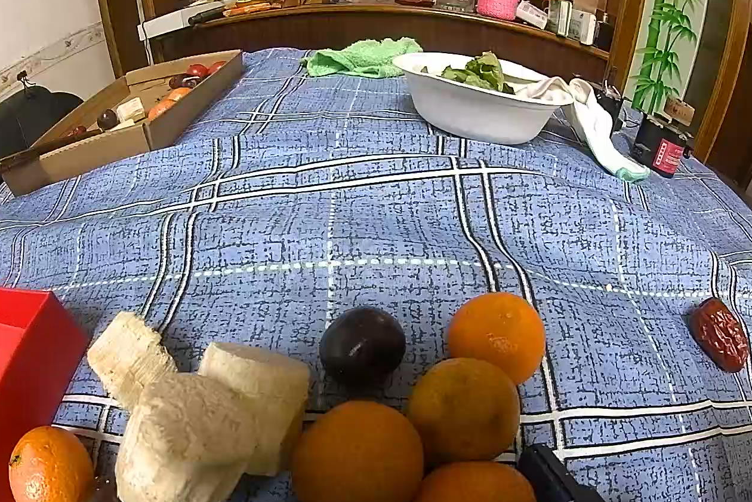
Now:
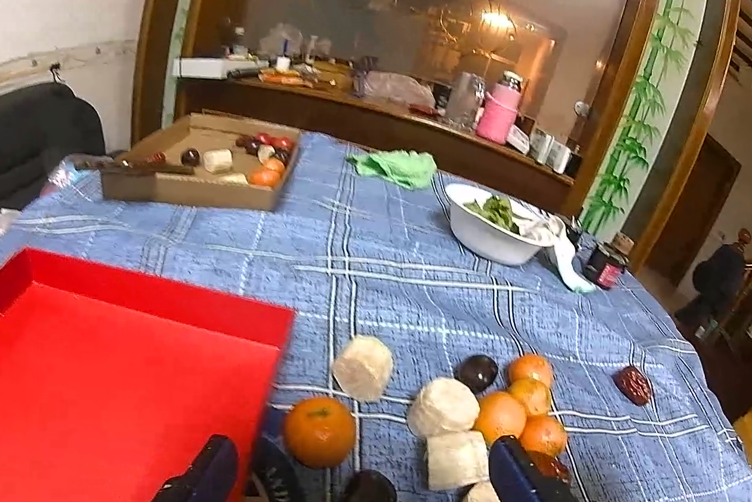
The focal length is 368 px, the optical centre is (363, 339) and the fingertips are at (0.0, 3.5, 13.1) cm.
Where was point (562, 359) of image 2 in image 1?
[591, 289]
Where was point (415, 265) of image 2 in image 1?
[322, 162]
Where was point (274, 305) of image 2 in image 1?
[34, 290]
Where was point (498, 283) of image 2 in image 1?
[464, 166]
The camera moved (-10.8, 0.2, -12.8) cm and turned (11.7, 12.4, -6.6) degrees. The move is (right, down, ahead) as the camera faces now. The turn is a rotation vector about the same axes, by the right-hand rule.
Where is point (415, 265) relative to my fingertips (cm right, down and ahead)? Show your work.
In image 1: (322, 162)
Lens distortion: large, but it mostly cancels out here
With the camera's turn undone = (322, 162) rotated by (-11.7, -12.4, 6.6) degrees = (261, 234)
Disparity in x = 261 - 415 = -154 px
Pixels from centre = 261 - 363 = -102 px
Depth = (focal length · move right - pixels from centre · move ahead) / disparity = (368 · (-10.8) - (-102) · (-12.8)) / (-154) = (-3974.4 - 1305.6) / (-154) = -5280 / (-154) = 34.3 cm
Right of the camera = (x - centre x) · depth / focal length = (415 - 363) · 34.3 / 368 = 4.8 cm
Down from the camera = (y - centre y) · depth / focal length = (265 - 339) · 34.3 / 368 = -6.9 cm
Offset = (right, down, depth) - fingertips = (4.8, -6.9, 34.3) - (0.0, 3.5, 13.1) = (4.8, -10.4, 21.2) cm
Between the fingers? no
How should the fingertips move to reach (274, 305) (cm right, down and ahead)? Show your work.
In image 1: (34, 290)
Lens distortion: too large to triangulate
Depth ≈ 20.9 cm
Right of the camera = (x - centre x) · depth / focal length = (274 - 363) · 20.9 / 368 = -5.1 cm
Down from the camera = (y - centre y) · depth / focal length = (305 - 339) · 20.9 / 368 = -1.9 cm
Offset = (right, down, depth) - fingertips = (-5.1, -1.9, 20.9) - (0.0, 3.5, 13.1) = (-5.1, -5.4, 7.8) cm
Between the fingers? no
